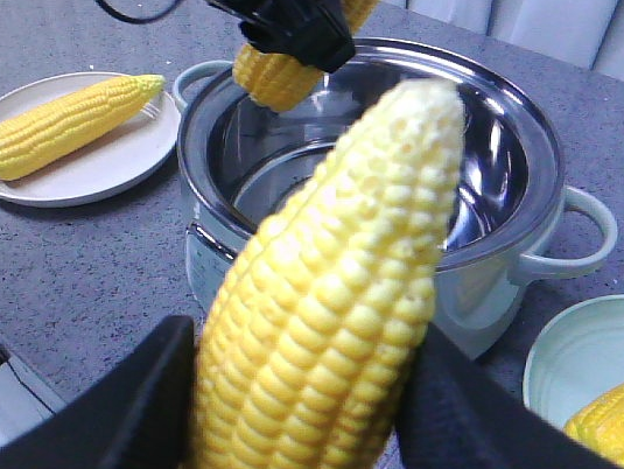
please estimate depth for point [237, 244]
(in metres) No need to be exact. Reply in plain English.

About 0.31 meters from the camera.

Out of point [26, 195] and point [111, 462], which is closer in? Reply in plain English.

Should be point [111, 462].

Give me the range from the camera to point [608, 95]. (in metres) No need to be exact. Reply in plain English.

It's roughly 0.65 meters from the lens.

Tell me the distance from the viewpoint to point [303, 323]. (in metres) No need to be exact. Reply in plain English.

That's 0.09 meters.

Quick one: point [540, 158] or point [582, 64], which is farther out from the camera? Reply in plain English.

Point [582, 64].

